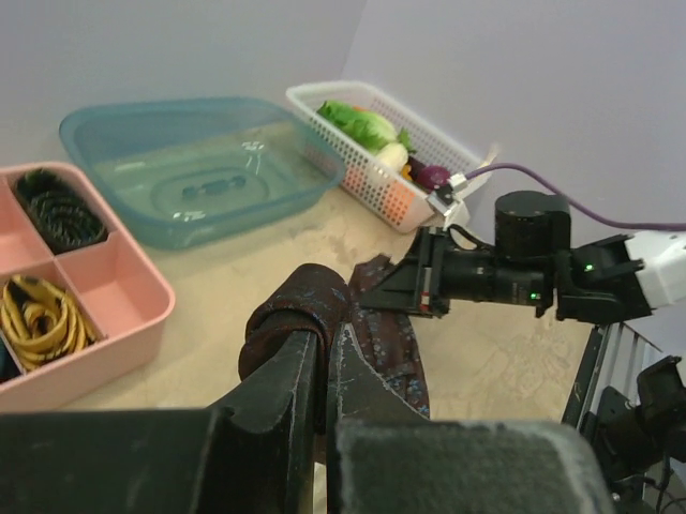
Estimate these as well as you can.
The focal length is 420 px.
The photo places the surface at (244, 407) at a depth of 7cm.
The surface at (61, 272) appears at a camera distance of 38cm.
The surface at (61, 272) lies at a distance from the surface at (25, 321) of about 5cm.
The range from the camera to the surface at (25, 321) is 34cm.
